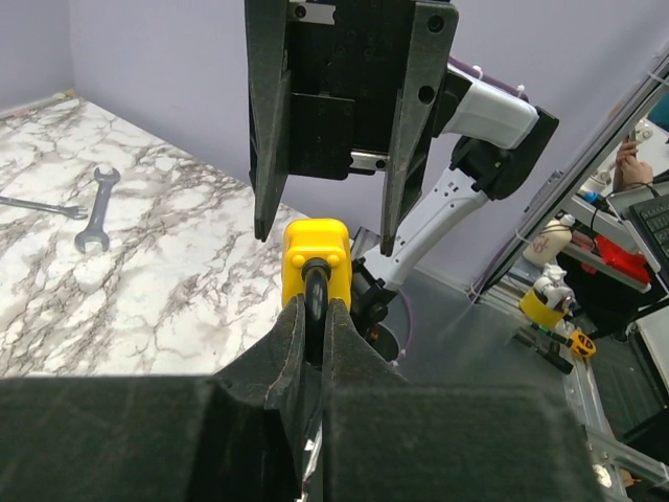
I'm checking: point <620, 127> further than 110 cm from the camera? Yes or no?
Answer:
No.
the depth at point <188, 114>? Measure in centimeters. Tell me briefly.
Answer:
Somewhere near 91.1 cm.
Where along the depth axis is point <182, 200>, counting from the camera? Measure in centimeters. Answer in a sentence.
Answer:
I'd say 80.4 cm.
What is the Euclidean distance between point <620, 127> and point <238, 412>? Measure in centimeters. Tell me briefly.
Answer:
approx 81.7 cm
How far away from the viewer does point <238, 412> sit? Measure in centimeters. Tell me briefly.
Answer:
4.5 cm from the camera.
